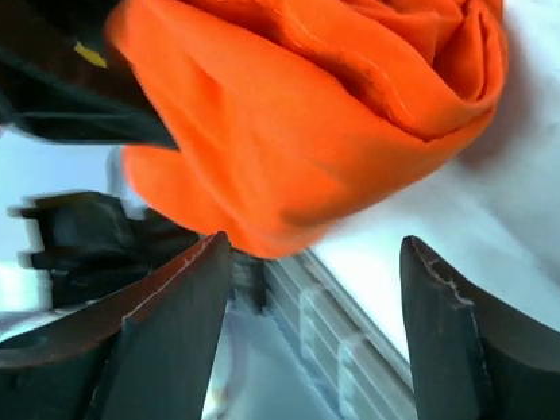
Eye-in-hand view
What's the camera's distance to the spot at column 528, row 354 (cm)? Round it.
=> The camera is 7 cm from the spot at column 528, row 354.
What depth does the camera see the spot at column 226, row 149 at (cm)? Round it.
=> About 18 cm.
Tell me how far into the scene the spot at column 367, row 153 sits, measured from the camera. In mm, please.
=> The depth is 125 mm.
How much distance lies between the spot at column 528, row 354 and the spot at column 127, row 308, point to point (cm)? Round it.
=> Estimated: 7 cm.
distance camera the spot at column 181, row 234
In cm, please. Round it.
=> It's 44 cm away.
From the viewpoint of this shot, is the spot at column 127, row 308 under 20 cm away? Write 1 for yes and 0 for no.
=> 1
